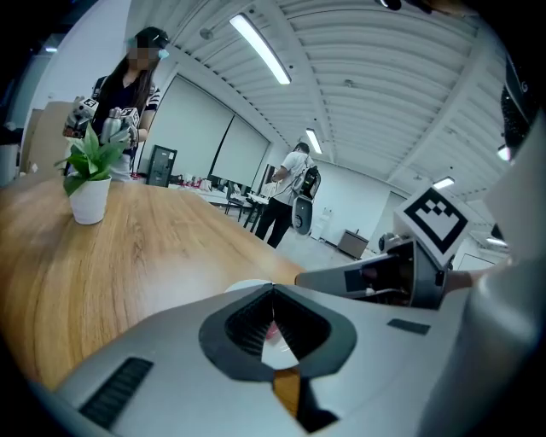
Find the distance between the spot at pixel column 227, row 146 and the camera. 314.0 cm
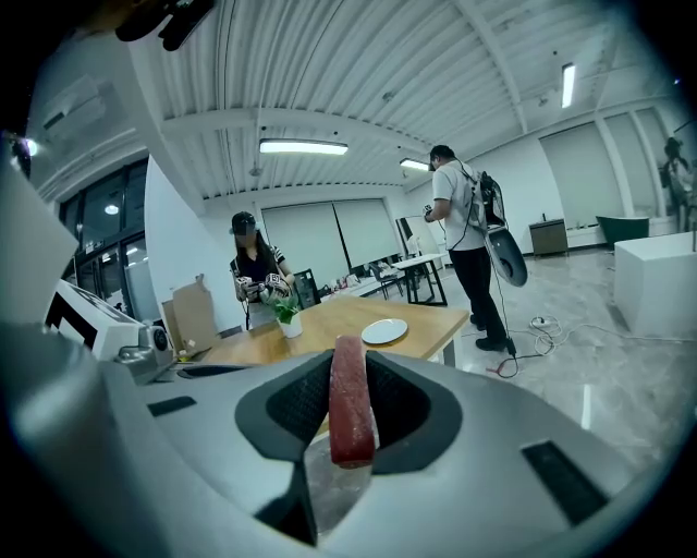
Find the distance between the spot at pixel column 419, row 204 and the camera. 471.4 cm
